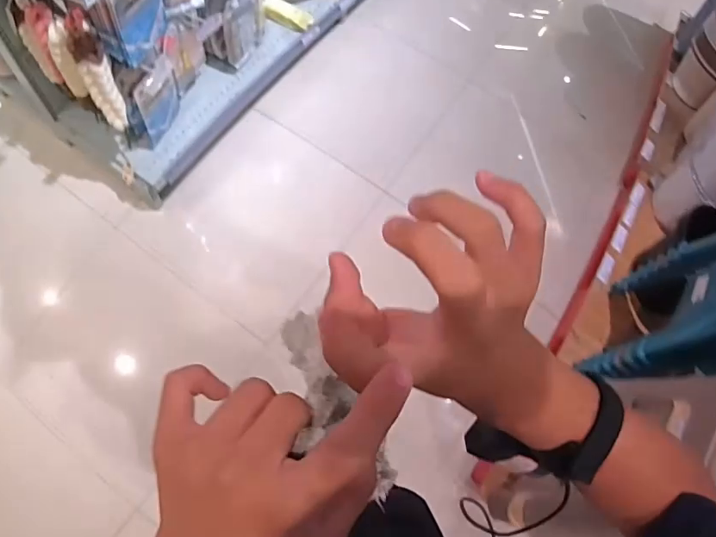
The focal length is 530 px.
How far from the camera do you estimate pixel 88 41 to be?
0.986 meters

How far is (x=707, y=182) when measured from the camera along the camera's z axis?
140.7 centimetres

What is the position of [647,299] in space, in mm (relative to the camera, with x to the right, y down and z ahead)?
(855, 77, 1391)

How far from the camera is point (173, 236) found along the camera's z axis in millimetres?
1713

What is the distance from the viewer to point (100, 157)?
1.485 m

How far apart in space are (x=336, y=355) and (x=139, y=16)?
1.096 meters

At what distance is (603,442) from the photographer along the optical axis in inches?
11.13

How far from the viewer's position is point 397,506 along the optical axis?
0.758m

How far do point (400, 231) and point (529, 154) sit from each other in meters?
6.390

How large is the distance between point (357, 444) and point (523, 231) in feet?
0.384

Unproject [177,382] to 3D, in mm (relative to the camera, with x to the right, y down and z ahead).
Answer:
(-82, 52, 229)

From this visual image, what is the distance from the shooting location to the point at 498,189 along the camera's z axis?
0.750 ft

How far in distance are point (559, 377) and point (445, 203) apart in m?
0.130

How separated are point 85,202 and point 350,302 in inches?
64.28

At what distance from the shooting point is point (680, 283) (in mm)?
1155

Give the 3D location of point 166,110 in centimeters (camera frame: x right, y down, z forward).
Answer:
(-51.8, -44.4, 135.9)

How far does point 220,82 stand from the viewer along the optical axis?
1.539 m
